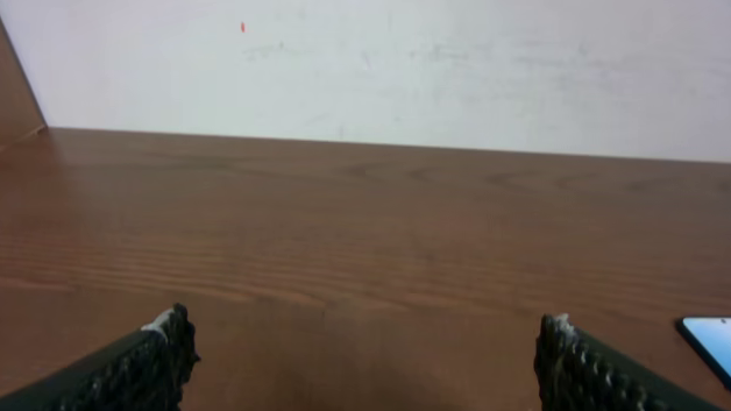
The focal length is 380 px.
depth reading for the pale wall at (366, 65): 22 inches.
the point at (638, 297) range from camera: 13 inches.
the point at (236, 262) vs the point at (593, 206) farther: The point at (593, 206).
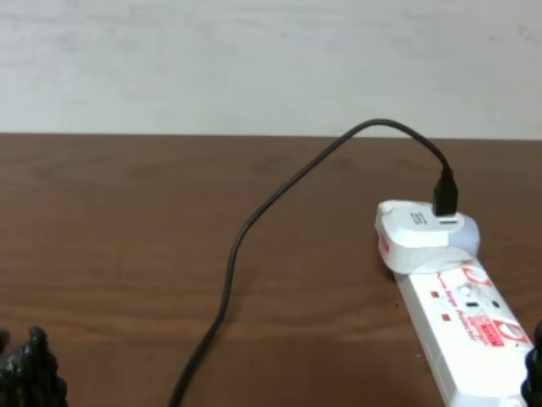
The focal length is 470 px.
depth reading for the strip at (462, 330): 12 inches.
the point at (440, 244) range from camera: 13 inches.
the point at (118, 311) vs the point at (522, 161) farther: The point at (522, 161).
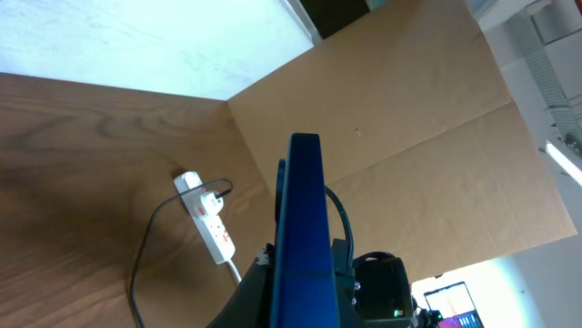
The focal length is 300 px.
depth reading for the brown cardboard wall at (410, 118): 34 inches.
the socket at (216, 234) range from camera: 25 inches.
the point at (45, 285) vs the point at (435, 110) farther: The point at (435, 110).
